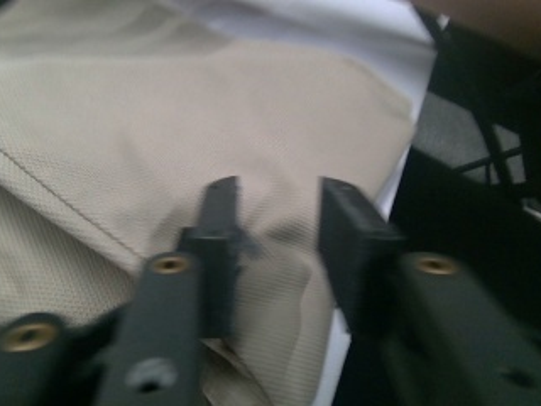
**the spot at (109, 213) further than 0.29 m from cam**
no

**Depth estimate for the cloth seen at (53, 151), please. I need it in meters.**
0.131 m

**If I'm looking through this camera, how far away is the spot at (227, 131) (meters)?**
0.182 m

